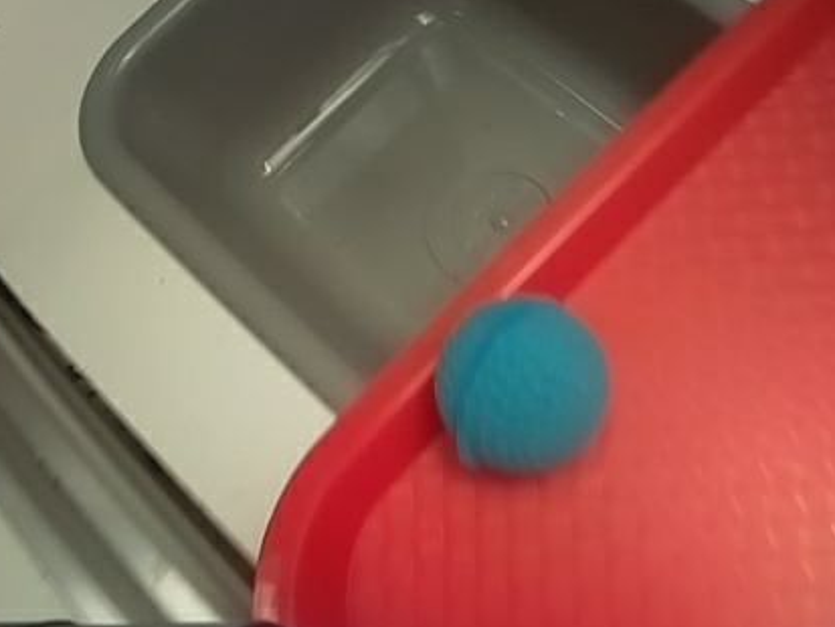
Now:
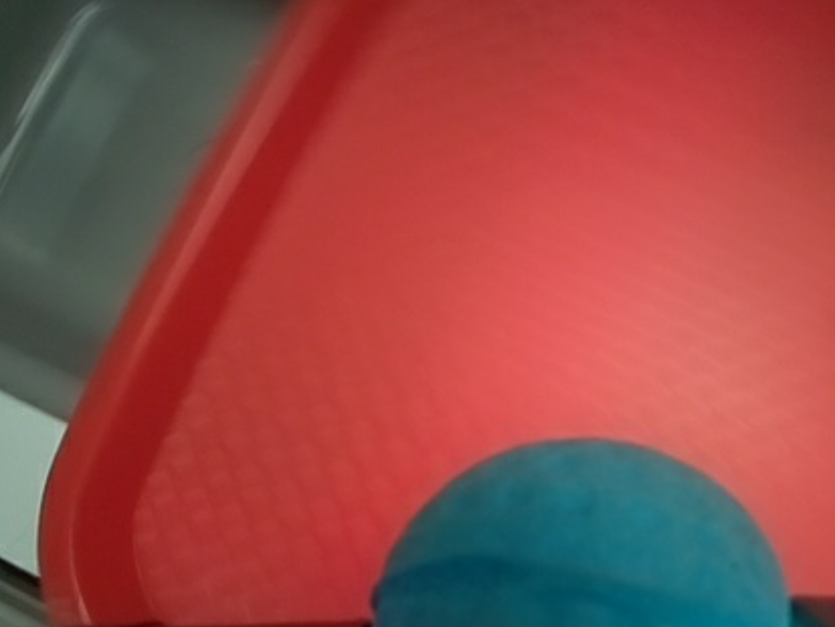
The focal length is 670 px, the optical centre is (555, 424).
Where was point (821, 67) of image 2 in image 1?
out of view
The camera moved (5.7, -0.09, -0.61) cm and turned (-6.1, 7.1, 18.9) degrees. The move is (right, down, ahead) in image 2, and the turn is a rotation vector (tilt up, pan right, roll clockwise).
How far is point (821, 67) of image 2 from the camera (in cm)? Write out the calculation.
Match in image 1: out of view, so can't triangulate
Estimated depth: about 22.2 cm
